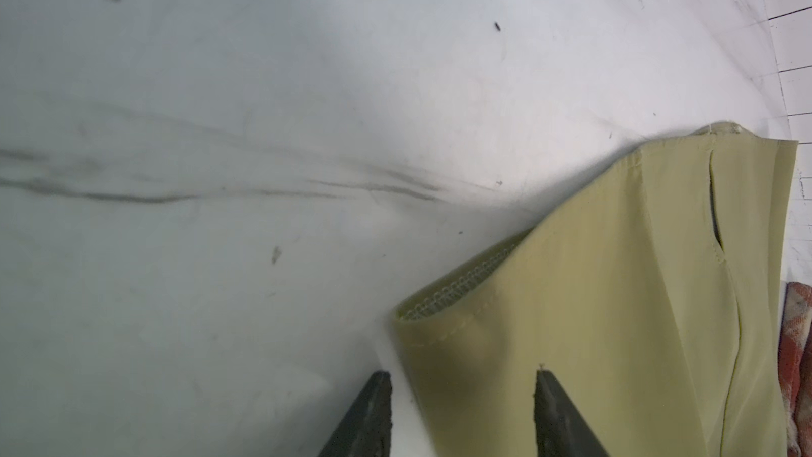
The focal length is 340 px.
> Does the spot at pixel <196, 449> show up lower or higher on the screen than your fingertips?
Lower.
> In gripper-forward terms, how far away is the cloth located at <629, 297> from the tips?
70 mm forward.
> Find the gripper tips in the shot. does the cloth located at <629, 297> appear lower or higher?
Higher.
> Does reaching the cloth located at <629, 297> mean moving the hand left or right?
right
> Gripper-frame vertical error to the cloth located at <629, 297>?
34 mm down.
